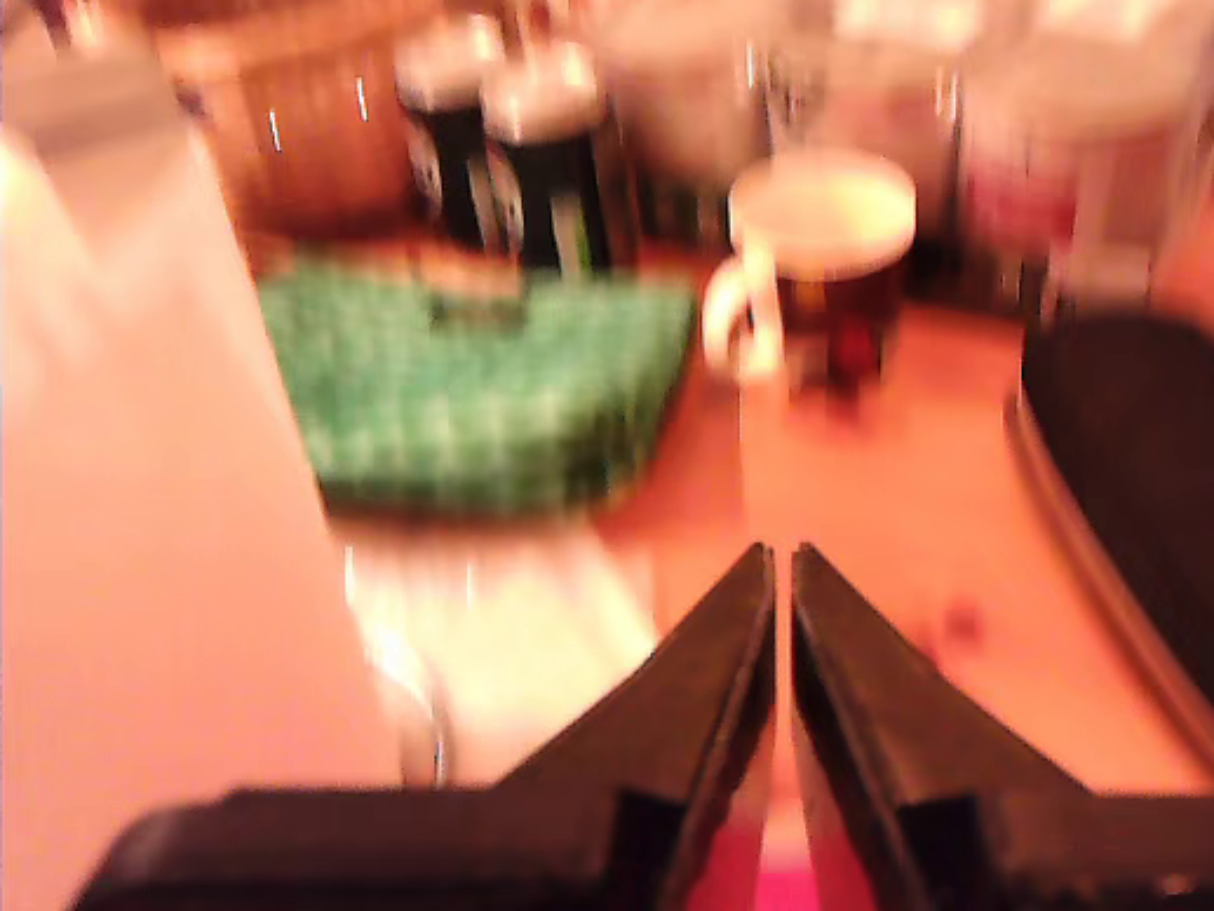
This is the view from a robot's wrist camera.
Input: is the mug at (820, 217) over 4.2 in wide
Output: nope
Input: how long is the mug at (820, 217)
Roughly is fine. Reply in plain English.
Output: Probably 4 in.
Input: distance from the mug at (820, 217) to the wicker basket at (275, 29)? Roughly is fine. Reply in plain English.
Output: ~12 in
